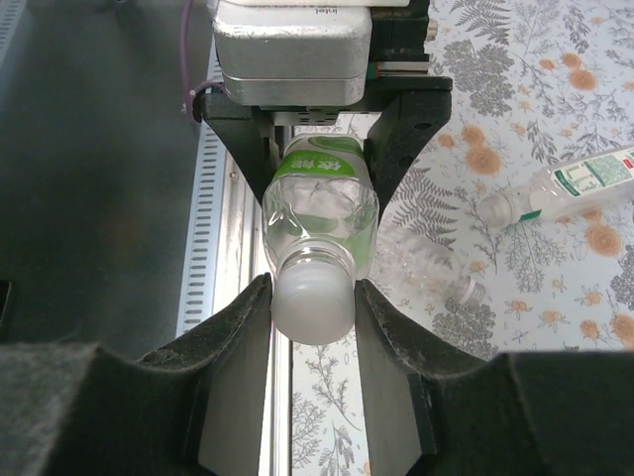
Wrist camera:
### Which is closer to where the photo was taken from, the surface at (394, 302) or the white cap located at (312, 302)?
the white cap located at (312, 302)

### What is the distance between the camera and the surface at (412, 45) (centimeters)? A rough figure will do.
11 centimeters

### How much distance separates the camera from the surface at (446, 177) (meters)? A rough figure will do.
0.51 meters

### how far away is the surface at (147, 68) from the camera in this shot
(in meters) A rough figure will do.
0.61 meters

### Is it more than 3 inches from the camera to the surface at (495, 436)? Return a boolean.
false

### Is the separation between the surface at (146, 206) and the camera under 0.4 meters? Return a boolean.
false

